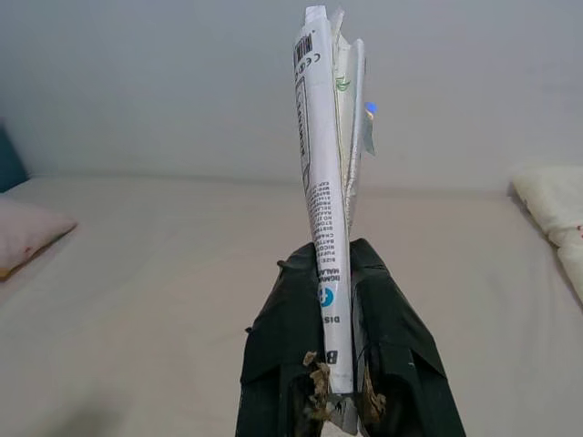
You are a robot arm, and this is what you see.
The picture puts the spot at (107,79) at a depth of 33.8in.
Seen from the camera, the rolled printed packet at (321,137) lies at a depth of 4.3in.
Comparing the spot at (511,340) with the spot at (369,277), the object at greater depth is the spot at (511,340).
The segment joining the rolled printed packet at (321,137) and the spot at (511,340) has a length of 21.1in.
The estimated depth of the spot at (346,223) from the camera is 3.8in.
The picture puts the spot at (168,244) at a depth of 29.6in.
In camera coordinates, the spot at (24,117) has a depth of 37.9in.
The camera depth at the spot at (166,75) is 32.7in.
